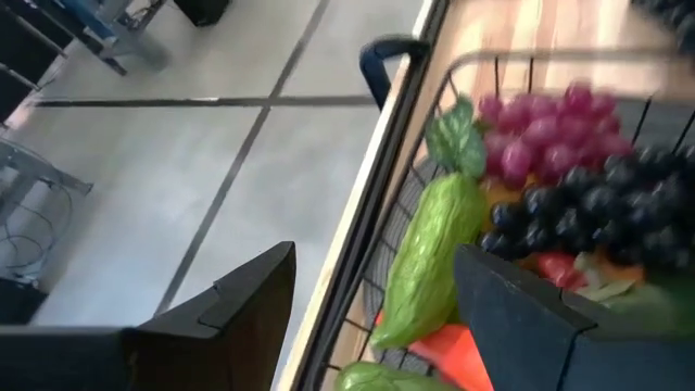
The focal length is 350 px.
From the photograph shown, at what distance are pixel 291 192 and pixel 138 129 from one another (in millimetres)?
1697

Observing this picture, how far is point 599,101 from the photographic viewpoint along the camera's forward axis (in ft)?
0.716

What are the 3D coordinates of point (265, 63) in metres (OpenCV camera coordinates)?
(-0.562, -0.905, 2.340)

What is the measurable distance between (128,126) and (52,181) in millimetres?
642

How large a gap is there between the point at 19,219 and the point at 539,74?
11.611 feet

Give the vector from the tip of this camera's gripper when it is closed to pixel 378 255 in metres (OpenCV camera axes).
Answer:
(0.019, 0.039, 0.251)

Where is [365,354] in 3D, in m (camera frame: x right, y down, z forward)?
(0.014, 0.142, 0.322)

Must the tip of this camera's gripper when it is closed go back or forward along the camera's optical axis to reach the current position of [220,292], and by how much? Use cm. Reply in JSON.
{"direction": "back", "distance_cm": 3.9}

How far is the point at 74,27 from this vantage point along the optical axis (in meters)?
2.970

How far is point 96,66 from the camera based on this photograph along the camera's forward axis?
142.84 inches

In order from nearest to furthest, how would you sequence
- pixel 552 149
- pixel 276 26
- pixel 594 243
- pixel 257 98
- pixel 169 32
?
1. pixel 594 243
2. pixel 552 149
3. pixel 257 98
4. pixel 276 26
5. pixel 169 32

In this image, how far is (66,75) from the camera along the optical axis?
388.5 cm

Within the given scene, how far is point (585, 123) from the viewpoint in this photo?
0.222 metres

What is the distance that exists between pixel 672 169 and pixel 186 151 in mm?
2392

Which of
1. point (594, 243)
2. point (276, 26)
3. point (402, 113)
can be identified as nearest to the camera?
point (594, 243)

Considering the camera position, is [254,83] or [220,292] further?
[254,83]

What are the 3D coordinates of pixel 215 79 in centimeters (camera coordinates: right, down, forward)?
(-96.4, -85.8, 251.5)

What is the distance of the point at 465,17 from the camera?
1.557 feet

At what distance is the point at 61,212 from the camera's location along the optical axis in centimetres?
247.5

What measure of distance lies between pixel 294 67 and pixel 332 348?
210.3 centimetres

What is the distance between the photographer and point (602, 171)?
0.208 metres

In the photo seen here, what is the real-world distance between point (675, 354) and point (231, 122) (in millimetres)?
2324

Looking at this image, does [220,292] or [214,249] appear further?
[214,249]

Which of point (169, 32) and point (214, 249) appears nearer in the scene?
point (214, 249)

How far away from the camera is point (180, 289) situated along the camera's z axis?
1.672 m

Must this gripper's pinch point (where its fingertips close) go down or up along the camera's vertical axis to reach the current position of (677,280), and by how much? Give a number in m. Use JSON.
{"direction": "down", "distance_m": 0.029}

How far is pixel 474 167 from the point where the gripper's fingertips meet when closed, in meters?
0.155
